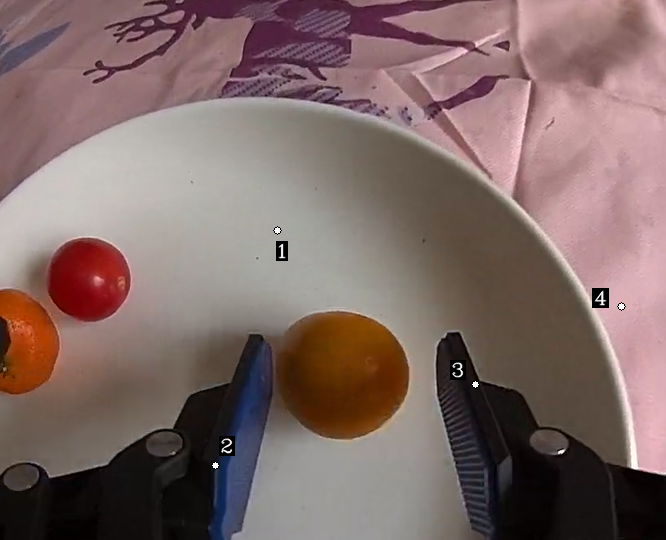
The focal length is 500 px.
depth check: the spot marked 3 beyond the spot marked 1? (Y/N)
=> N
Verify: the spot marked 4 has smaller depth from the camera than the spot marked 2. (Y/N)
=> N
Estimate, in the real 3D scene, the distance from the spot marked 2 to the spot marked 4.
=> 14.7cm
